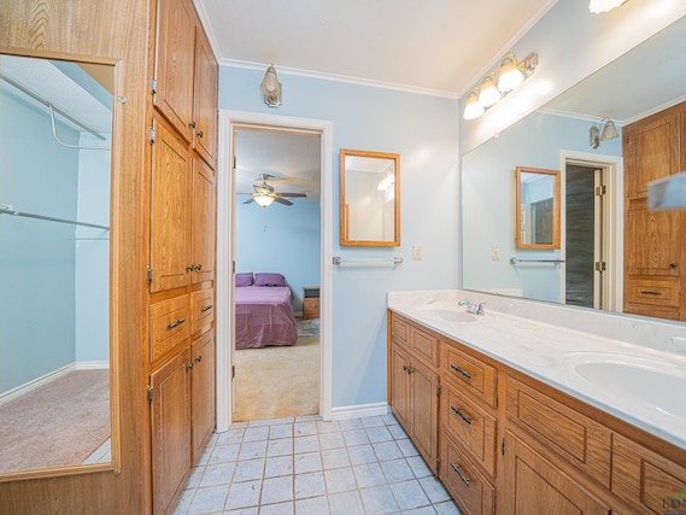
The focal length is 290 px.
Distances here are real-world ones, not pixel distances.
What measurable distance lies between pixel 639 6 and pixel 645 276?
3.45ft

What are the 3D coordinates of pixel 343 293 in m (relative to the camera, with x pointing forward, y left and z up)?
(2.07, -0.01, -0.26)

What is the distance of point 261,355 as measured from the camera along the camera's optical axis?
11.5 ft

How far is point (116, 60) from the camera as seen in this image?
3.57ft

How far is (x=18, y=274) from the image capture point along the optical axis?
1.12 meters

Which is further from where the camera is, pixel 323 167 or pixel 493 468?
pixel 323 167

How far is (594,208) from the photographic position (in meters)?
1.24

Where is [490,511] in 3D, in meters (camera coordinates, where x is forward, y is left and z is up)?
(1.05, -0.55, -0.94)

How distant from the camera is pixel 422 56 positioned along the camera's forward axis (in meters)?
1.83

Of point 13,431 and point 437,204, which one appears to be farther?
point 437,204

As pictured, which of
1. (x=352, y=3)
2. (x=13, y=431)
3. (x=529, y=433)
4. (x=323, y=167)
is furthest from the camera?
(x=323, y=167)

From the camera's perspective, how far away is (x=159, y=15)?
1.19 meters

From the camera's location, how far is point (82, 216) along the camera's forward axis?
3.82ft

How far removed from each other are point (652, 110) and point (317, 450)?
2.24m

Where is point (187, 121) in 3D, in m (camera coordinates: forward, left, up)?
(1.47, 0.75, 0.66)

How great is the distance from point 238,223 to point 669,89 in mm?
5818

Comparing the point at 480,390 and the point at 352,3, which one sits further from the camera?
the point at 352,3

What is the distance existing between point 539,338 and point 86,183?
1.91 meters

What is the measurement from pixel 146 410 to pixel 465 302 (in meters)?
1.81

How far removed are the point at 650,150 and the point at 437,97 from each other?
1.49m

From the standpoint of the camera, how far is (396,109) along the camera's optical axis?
7.05ft

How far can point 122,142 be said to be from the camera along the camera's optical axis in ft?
3.58

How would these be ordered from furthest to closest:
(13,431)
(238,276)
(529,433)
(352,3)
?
(238,276)
(352,3)
(13,431)
(529,433)
